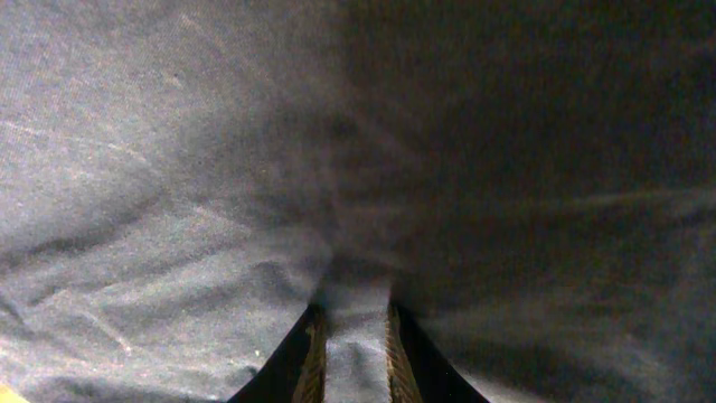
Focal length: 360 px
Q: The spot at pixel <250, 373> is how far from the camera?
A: 0.112 metres
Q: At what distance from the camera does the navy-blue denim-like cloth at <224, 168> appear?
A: 0.086 metres
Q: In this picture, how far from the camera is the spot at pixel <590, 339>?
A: 0.081 metres
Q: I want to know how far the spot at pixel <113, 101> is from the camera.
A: 0.085 metres
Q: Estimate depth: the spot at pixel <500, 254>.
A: 0.078 metres
